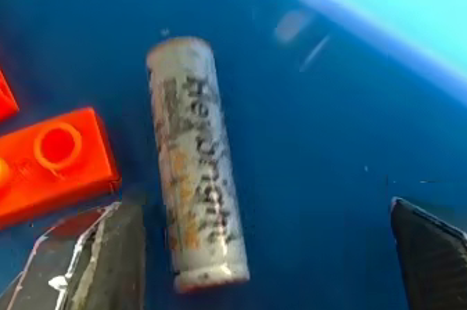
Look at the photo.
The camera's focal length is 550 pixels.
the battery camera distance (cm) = 10
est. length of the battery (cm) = 5
